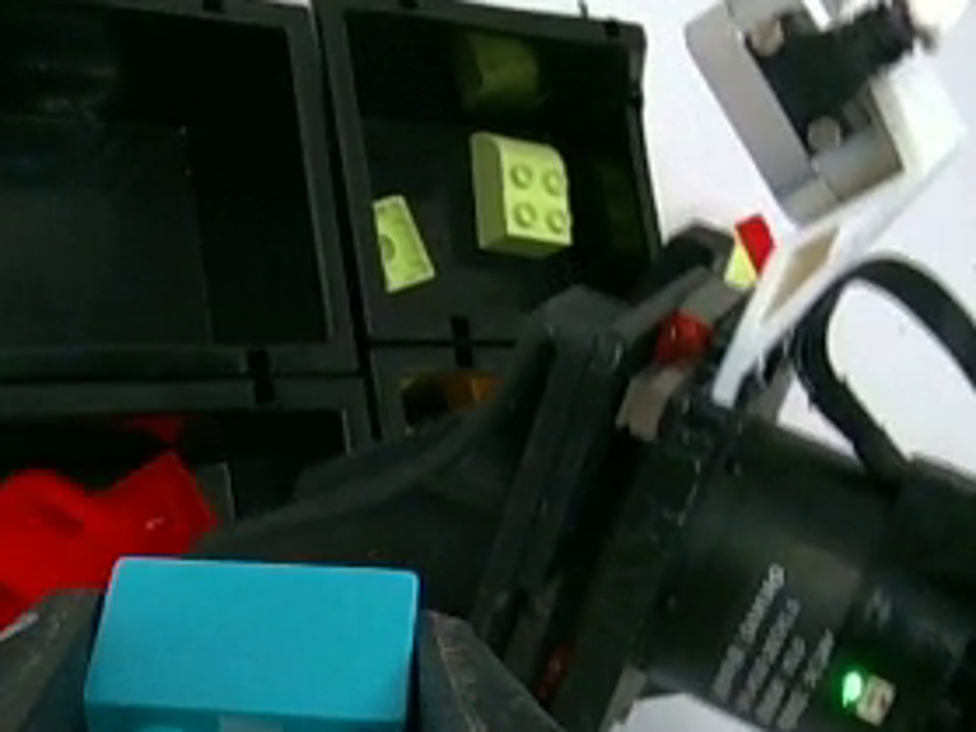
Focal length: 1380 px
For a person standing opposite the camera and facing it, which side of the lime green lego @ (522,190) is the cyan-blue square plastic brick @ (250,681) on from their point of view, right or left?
right
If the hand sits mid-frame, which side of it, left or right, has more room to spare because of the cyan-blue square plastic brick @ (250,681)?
right
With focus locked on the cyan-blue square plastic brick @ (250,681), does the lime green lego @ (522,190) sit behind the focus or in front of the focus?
behind the focus
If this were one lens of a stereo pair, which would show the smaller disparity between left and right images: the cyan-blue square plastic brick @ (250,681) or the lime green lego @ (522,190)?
the lime green lego
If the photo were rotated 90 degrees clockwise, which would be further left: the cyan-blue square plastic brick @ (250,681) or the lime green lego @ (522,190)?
the cyan-blue square plastic brick
